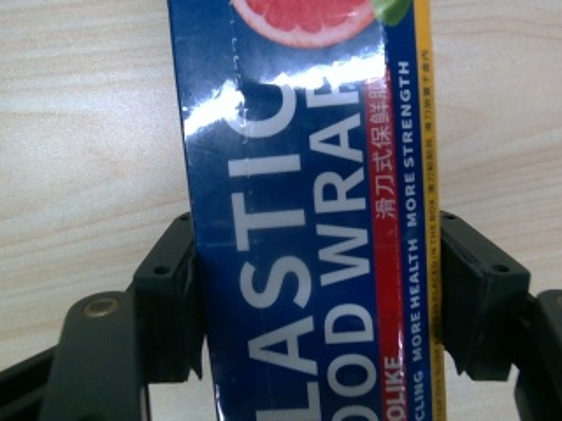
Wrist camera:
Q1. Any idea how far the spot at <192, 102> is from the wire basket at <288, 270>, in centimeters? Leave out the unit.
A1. wire basket not found

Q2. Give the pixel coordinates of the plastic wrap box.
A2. <304, 211>

